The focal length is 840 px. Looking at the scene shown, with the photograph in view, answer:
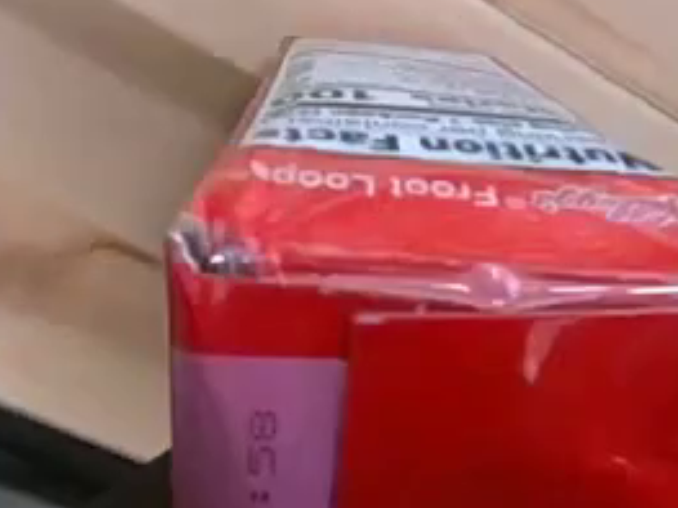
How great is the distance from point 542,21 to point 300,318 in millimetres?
135

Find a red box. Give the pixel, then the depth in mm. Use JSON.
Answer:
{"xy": [475, 444], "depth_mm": 58}

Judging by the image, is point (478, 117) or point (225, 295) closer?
point (225, 295)

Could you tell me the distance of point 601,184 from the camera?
70mm

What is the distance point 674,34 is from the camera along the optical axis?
0.578 ft

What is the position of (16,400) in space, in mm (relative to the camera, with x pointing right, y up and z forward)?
(-76, -35, 190)

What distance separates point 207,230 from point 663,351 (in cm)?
3.2

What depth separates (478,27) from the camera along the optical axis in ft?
0.562

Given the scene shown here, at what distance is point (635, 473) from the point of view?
0.060 metres

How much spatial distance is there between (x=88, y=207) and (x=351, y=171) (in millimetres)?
121

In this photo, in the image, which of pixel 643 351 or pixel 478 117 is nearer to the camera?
pixel 643 351

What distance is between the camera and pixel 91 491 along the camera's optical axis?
0.644 feet

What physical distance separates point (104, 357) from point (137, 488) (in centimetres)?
11.2

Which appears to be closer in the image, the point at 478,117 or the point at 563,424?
the point at 563,424

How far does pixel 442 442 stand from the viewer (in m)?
0.058

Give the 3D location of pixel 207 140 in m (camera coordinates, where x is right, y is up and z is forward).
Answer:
(-0.027, 0.023, 0.173)

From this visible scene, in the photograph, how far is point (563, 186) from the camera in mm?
68

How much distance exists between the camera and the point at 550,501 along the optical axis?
2.37 inches
